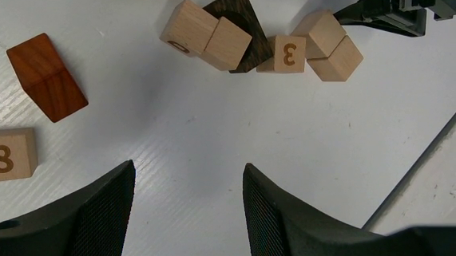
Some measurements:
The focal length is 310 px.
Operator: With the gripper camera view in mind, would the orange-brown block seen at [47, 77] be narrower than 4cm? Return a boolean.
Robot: true
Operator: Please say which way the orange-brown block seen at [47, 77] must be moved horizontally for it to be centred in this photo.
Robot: right
